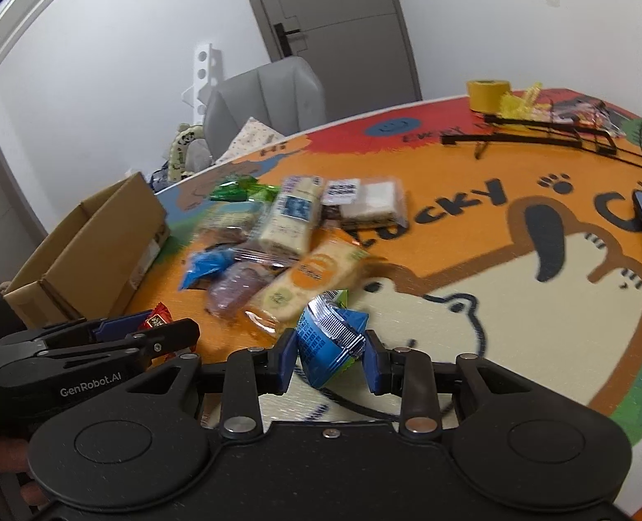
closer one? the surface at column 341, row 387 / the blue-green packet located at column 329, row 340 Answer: blue-green packet located at column 329, row 340
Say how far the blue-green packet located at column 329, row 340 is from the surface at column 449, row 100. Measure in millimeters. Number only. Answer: 568
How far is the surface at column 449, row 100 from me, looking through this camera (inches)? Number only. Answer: 19.9
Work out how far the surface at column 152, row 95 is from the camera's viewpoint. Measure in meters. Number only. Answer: 1.587
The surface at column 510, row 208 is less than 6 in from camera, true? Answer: Nope.
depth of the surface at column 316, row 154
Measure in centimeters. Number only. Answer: 43.7
